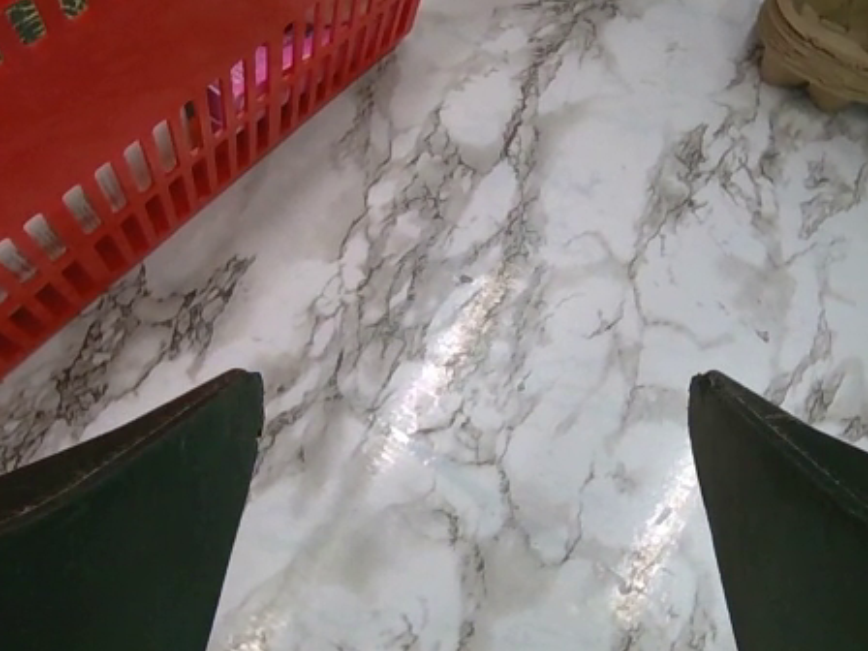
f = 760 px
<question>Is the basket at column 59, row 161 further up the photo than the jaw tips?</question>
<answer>Yes.</answer>
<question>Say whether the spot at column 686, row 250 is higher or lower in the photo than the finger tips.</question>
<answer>In the photo, the spot at column 686, row 250 appears higher than the finger tips.</answer>
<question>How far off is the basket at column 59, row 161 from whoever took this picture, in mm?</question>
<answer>From the look of it, the basket is 281 mm from the camera.</answer>
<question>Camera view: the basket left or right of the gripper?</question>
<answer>The basket is positioned to the gripper's left.</answer>
